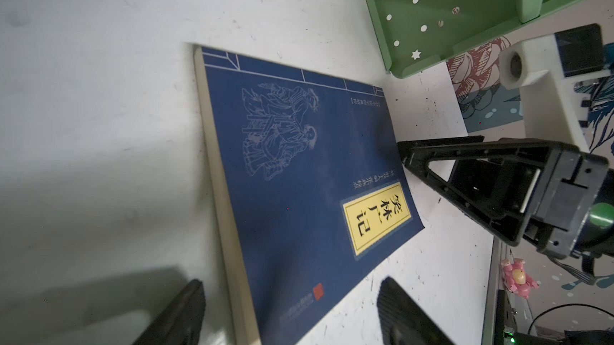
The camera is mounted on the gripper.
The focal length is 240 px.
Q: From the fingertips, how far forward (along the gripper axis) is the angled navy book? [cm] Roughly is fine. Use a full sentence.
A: Along the tool axis, the angled navy book sits beyond the tool tip by 5 cm.
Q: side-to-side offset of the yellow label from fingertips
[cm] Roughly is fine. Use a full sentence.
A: The sideways correction needed to align the end effector with the yellow label is 6 cm to the right.
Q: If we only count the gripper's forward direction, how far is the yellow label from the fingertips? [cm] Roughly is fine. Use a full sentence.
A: The axial distance from the jaws to the yellow label is 8 cm.
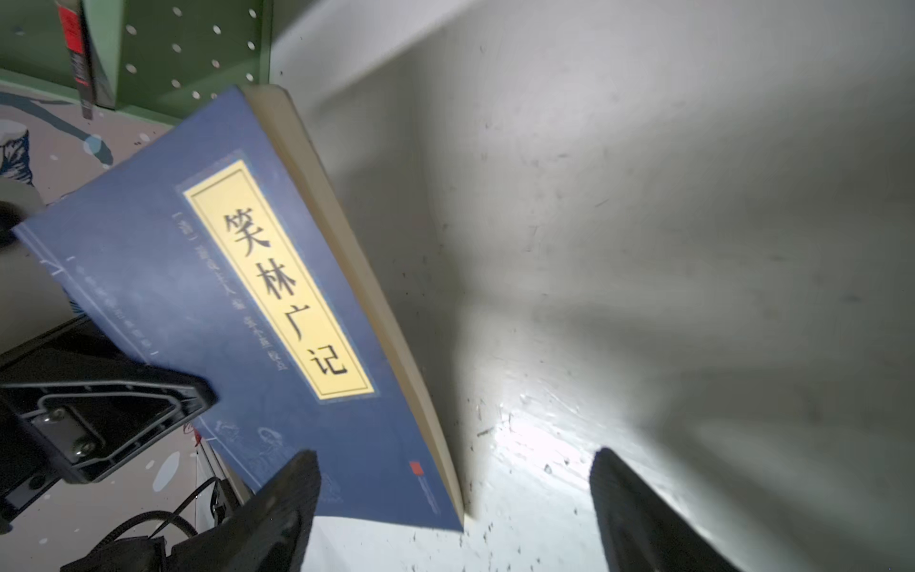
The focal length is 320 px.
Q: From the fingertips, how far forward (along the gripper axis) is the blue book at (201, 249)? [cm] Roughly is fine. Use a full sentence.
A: Along the tool axis, the blue book sits beyond the tool tip by 5 cm.
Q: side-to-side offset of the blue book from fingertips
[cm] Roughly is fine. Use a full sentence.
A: The sideways correction needed to align the end effector with the blue book is 10 cm to the left.
